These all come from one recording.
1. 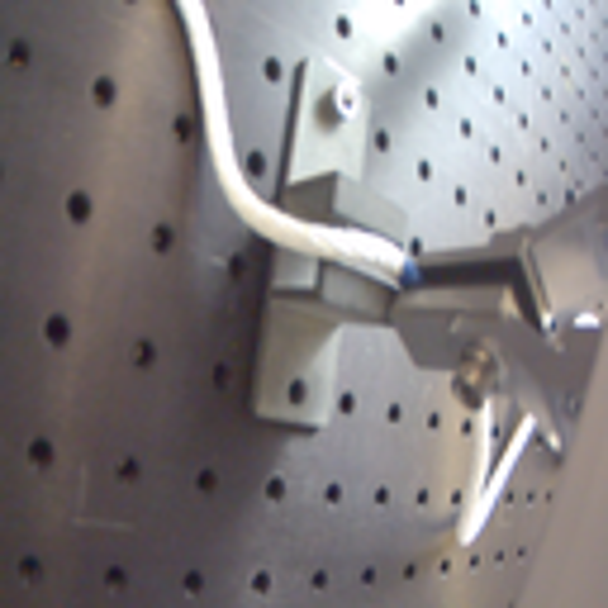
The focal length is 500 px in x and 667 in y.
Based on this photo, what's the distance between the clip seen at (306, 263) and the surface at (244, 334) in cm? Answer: 2.5 cm
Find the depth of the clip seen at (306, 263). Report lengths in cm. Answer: 14.2 cm
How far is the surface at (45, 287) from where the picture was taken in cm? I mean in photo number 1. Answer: 11.4 cm
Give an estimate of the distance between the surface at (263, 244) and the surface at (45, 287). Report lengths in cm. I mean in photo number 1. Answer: 6.6 cm
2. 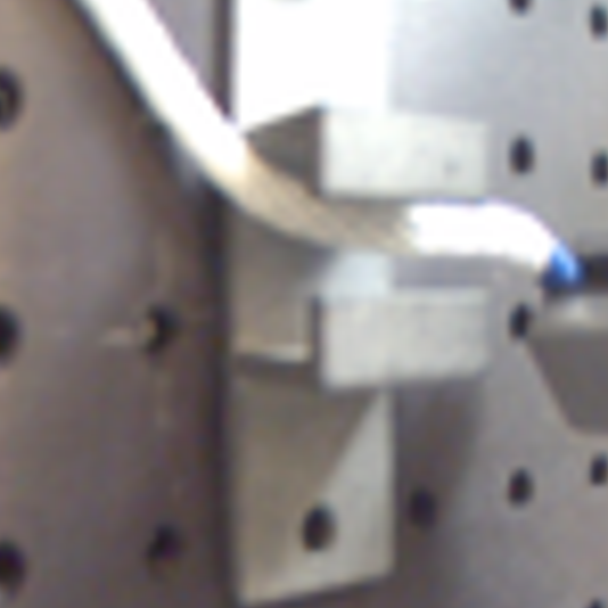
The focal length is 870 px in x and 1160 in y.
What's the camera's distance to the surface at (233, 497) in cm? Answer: 12.9 cm
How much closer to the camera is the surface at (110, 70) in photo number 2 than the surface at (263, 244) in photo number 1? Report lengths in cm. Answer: 3.0 cm
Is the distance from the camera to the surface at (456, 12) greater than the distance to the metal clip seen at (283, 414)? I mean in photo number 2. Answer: yes
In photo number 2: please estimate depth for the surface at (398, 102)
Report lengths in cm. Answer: 14.9 cm
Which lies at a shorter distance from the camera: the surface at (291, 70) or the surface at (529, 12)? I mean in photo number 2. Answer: the surface at (291, 70)
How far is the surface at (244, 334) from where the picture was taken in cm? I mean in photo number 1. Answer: 14.9 cm
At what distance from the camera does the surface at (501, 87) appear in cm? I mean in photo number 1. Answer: 23.2 cm
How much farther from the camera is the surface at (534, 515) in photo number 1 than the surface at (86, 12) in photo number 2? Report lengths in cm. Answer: 14.3 cm
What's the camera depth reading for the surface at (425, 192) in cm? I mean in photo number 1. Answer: 19.6 cm
